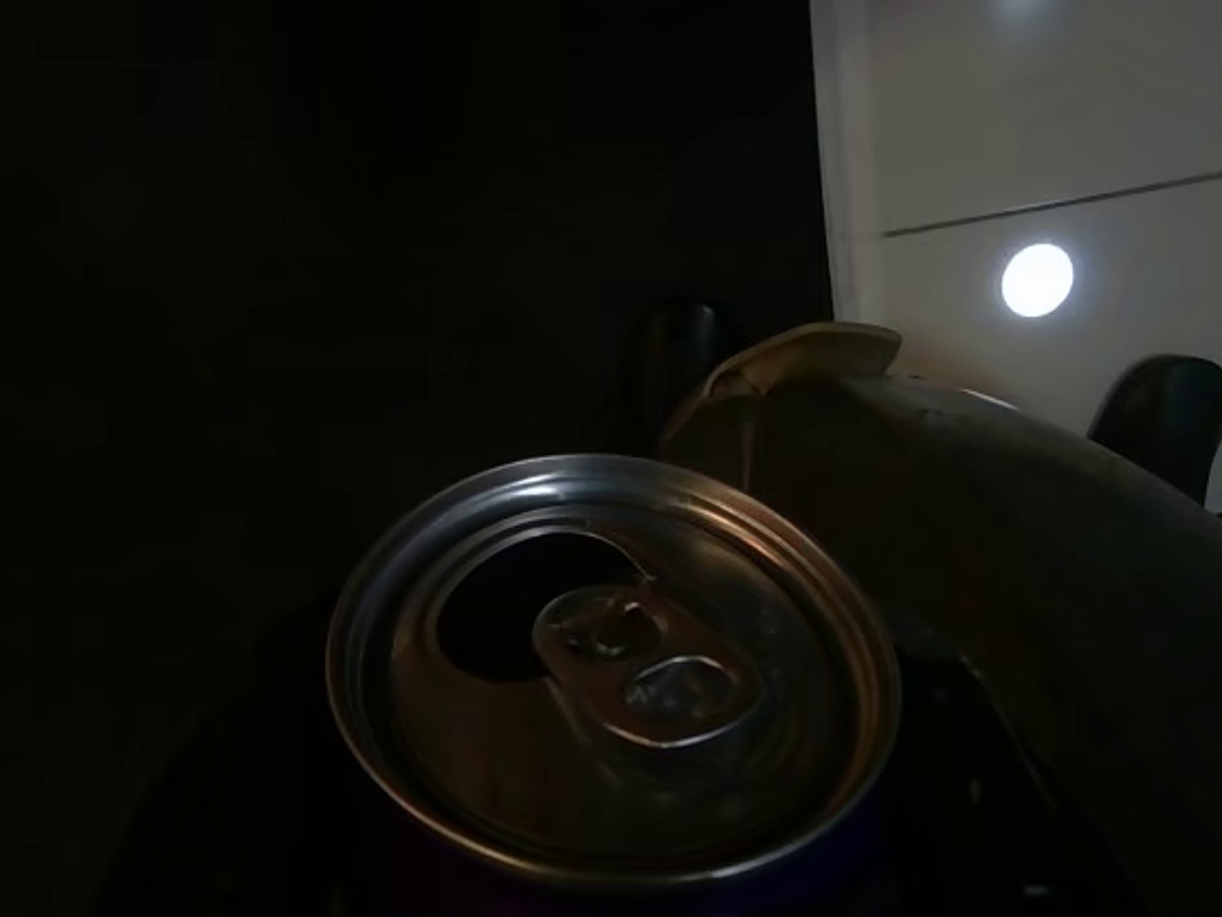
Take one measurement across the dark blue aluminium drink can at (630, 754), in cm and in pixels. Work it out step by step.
Actual span ≈ 4.2 cm
Endpoints: (354, 754), (889, 754)
Apparent span = 889 - 354 = 535 px
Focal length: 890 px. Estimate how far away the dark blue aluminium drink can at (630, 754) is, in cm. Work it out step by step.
Depth = focal length · actual span / apparent span = 890 · 4.2 / 535 = 7.0 cm
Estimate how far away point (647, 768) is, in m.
0.071
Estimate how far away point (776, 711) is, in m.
0.075
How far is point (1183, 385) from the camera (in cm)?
52.7
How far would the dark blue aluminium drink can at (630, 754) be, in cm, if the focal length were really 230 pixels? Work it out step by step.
Depth = focal length · actual span / apparent span = 230 · 4.2 / 535 = 1.8 cm
